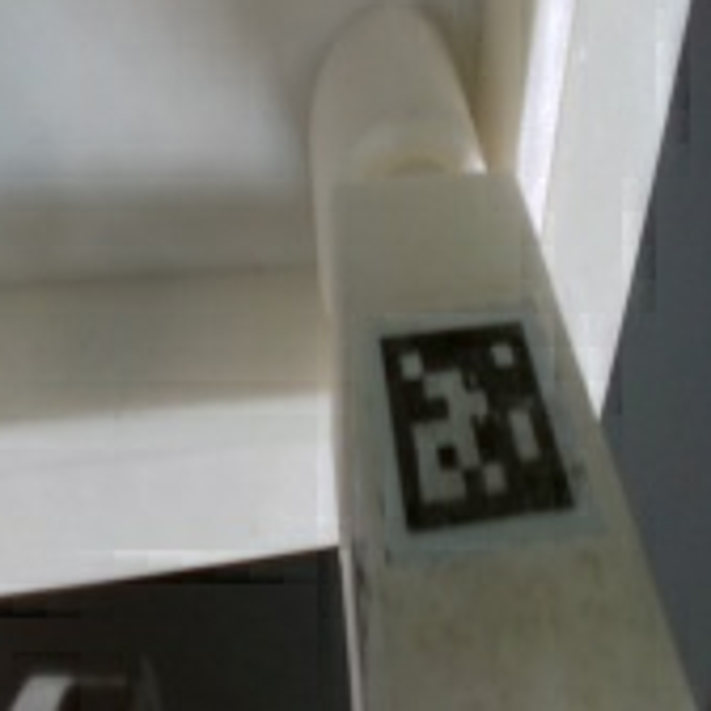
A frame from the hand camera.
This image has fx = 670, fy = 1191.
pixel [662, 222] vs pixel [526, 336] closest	pixel [526, 336]
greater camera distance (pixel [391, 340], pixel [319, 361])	pixel [319, 361]
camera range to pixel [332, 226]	0.106 m
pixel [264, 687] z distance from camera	0.214 m
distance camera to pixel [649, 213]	0.163 m
